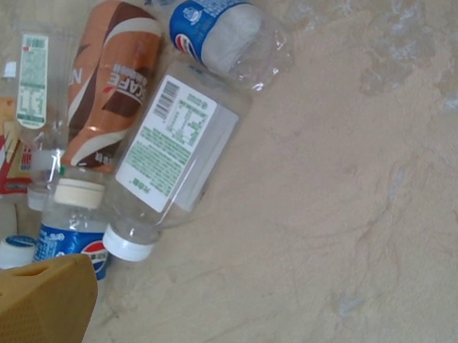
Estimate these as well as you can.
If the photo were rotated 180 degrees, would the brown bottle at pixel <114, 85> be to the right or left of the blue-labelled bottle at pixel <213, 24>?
Right.
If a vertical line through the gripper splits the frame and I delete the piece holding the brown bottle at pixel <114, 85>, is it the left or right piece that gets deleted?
Left.
